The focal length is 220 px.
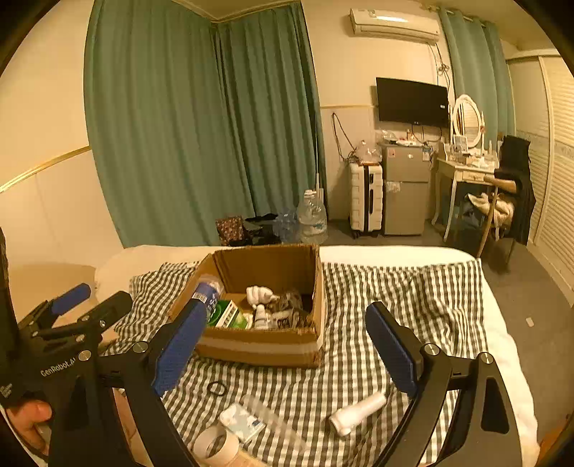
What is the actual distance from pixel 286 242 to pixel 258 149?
3.332 feet

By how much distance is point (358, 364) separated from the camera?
363mm

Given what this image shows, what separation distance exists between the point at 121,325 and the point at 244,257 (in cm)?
41.3

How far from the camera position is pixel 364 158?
1.62 m

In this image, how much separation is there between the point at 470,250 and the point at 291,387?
5.810 ft

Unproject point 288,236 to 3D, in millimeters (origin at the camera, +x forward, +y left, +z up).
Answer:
(1918, -18, 41)

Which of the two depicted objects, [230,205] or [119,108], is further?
[230,205]

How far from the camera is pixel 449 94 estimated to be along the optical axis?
1.30 m

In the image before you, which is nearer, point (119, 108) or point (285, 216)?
point (119, 108)

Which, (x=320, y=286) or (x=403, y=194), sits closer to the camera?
(x=320, y=286)

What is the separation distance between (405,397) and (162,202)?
4.782 feet

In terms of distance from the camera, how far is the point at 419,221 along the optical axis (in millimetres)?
1689

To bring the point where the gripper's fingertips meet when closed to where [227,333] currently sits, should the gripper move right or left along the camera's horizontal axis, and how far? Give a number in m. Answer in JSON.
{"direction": "left", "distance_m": 0.094}

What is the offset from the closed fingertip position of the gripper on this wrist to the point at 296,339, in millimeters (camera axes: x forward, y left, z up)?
(180, -13, -110)

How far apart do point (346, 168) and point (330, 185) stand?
235 mm

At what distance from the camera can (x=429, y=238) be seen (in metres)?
1.70

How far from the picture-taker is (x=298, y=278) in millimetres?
523

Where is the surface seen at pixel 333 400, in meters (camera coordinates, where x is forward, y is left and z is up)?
(0.310, -0.081, -0.278)

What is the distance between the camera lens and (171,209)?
4.309ft

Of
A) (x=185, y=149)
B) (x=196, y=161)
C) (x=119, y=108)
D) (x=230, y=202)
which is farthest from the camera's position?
(x=230, y=202)

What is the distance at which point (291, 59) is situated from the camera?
5.230ft

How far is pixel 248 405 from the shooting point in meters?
0.32

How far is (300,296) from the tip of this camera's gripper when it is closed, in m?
0.38

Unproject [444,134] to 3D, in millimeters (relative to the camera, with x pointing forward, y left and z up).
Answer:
(1532, -1506, 1021)

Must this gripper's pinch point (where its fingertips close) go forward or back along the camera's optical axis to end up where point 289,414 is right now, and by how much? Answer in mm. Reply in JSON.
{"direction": "forward", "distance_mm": 174}

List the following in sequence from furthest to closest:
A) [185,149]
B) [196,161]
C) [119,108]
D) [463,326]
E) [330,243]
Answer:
[330,243]
[196,161]
[185,149]
[119,108]
[463,326]

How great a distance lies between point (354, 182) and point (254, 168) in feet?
3.56
